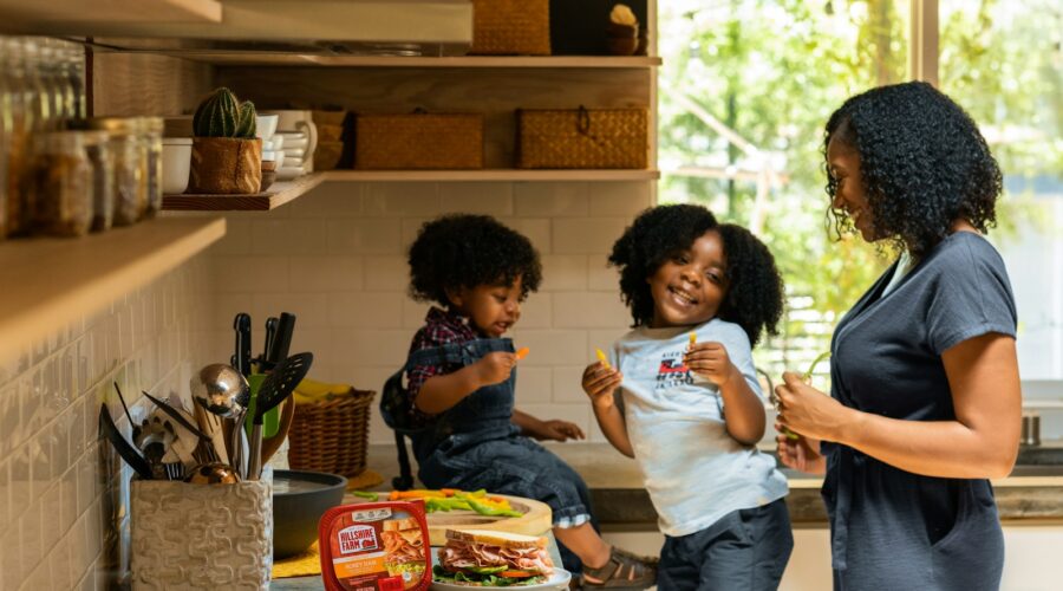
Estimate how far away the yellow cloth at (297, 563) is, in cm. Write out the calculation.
Edge pixels: (273, 565), (320, 565)
Actual span ≈ 8.6 cm
Span in pixels = 320 - 273 = 47 px
Focal length ≈ 1410 px
Distance from the camera = focal length * actual span / span in pixels = 1410 * 8.6 / 47 = 258.0 cm
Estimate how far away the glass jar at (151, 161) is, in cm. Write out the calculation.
Edge pixels: (152, 116), (154, 216)
Actual span ≈ 10.2 cm
Span in pixels = sqrt((154 - 152)^2 + (216 - 116)^2) = 100 px
Distance from the camera = focal length * actual span / span in pixels = 1410 * 10.2 / 100 = 143.8 cm
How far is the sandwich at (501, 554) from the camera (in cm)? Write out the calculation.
Edge pixels: (438, 559), (554, 565)
Actual span ≈ 19.9 cm
Span in pixels = sqrt((554 - 438)^2 + (565 - 559)^2) = 116 px
Distance from the camera = focal length * actual span / span in pixels = 1410 * 19.9 / 116 = 241.9 cm
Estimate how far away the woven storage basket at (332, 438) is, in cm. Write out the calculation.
Edge pixels: (350, 387), (350, 478)
Actual span ≈ 24.7 cm
Span in pixels = 478 - 387 = 91 px
Distance from the camera = focal length * actual span / span in pixels = 1410 * 24.7 / 91 = 382.7 cm
